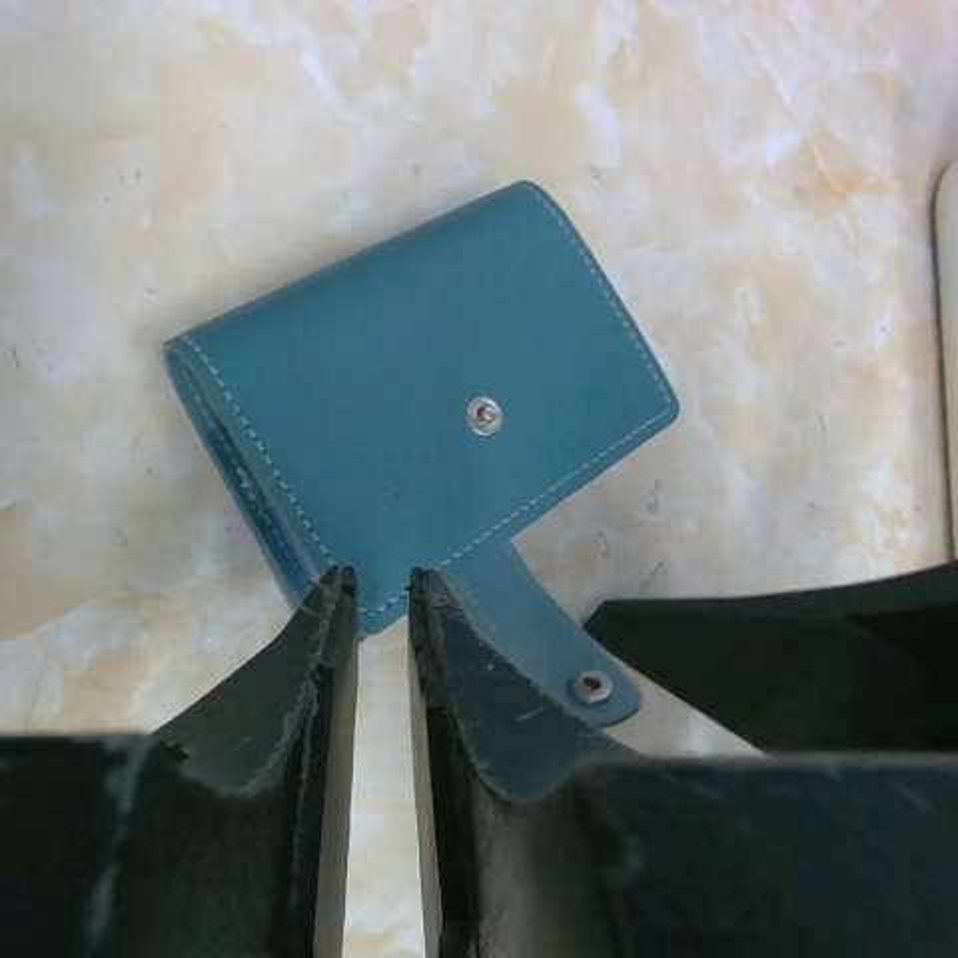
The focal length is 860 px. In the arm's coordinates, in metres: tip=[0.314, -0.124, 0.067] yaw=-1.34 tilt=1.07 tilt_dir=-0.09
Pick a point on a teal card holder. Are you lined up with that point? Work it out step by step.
Teal card holder: at (428, 388)
Going straight down, the gripper lands at: (263, 588)
Offset right in the picture ≈ 0.024 m
Offset up in the picture ≈ 0.043 m
Picture right, in the arm's axes = (cos(yaw), sin(yaw)) = (cos(-1.34), sin(-1.34)) = (0.229, -0.973)
Picture up, in the arm's axes = (-sin(yaw), cos(yaw)) = (0.973, 0.229)
Move = offset right * picture right + offset up * picture up = 0.024 * (0.229, -0.973) + 0.043 * (0.973, 0.229) = (0.047, -0.014) m
Target = tip + move = (0.314, -0.124) + (0.047, -0.014) = (0.361, -0.138) m
Distance to move = sqrt(0.047^2 + (-0.014)^2) = 0.049 m
Lined up (within 0.02 m)? 0.049 >= 0.02, so no
